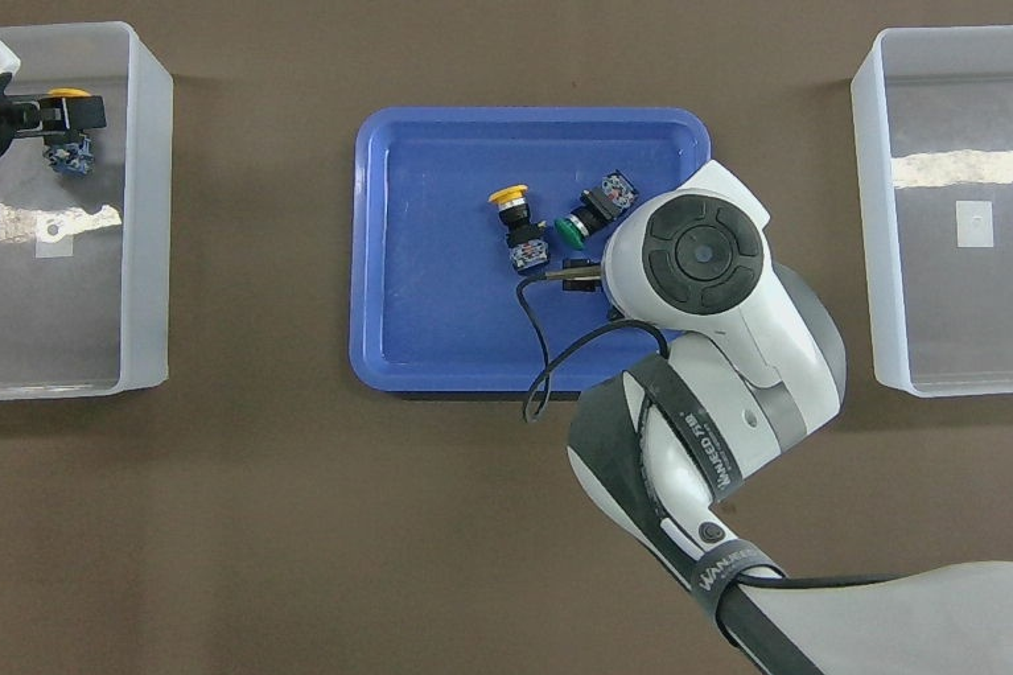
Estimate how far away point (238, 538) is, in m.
0.843
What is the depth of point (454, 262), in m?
0.878
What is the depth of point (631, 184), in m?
0.873
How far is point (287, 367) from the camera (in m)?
0.859
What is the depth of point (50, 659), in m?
0.817
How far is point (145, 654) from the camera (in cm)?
81.6
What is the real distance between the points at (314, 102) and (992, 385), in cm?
71.0
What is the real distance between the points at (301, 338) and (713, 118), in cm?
45.5
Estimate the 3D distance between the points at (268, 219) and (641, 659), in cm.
54.4
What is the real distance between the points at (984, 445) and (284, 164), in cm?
72.7
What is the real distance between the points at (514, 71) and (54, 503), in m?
0.591
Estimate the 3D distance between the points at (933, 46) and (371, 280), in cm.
58.9
